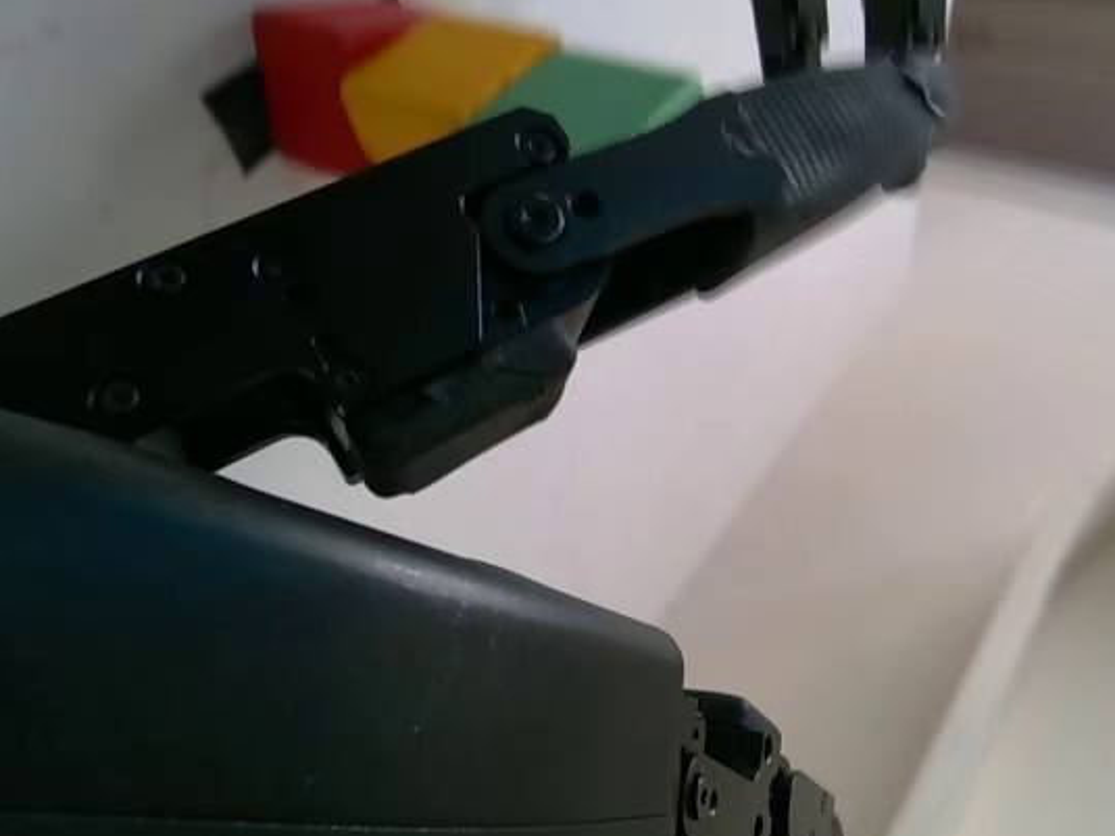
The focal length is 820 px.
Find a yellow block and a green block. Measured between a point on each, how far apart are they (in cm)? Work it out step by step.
Yellow block: at (424, 88), depth ≈ 23.0 cm
Green block: at (605, 101), depth ≈ 22.2 cm
Gap across the image ≈ 5.2 cm
Depth gap = 23.0 - 22.2 = 0.8 cm
Distance = √(gap across the image² + depth gap²) = √(5.2² + 0.8²) = 5.3 cm
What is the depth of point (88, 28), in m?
0.23
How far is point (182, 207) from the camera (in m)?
0.27
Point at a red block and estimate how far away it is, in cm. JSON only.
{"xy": [309, 46], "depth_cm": 25.1}
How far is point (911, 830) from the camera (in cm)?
68.1
